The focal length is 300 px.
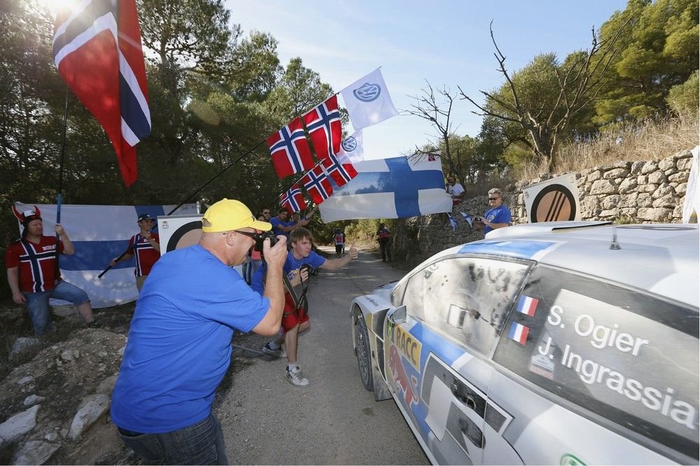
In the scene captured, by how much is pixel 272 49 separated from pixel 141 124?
11948mm

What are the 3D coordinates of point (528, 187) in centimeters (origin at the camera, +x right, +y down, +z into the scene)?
(322, -82, 549)

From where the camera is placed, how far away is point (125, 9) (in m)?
3.73

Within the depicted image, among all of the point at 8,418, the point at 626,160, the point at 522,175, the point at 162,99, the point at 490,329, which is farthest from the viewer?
the point at 522,175

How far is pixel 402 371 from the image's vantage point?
7.80ft

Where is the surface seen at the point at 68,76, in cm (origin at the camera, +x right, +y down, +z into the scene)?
(-314, -175, 339)

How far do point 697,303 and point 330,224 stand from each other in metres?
29.3

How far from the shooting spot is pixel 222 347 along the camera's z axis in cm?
165

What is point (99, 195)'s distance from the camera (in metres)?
7.34

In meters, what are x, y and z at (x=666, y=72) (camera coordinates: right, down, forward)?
(17.20, -8.71, 16.55)

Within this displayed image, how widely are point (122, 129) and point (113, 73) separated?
0.62 m

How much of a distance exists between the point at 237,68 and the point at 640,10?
22416 mm

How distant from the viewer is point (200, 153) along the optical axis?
29.6 feet

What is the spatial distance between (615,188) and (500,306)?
6.62 meters

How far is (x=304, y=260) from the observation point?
3.97 m

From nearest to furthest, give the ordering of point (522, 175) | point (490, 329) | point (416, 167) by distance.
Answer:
point (490, 329), point (522, 175), point (416, 167)

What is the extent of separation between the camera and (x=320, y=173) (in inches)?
390

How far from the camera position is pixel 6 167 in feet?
19.2

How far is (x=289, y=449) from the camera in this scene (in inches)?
103

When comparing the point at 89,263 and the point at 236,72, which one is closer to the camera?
the point at 89,263

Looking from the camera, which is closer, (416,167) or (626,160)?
(626,160)

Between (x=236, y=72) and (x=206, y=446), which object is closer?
(x=206, y=446)

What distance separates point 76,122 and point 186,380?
750cm
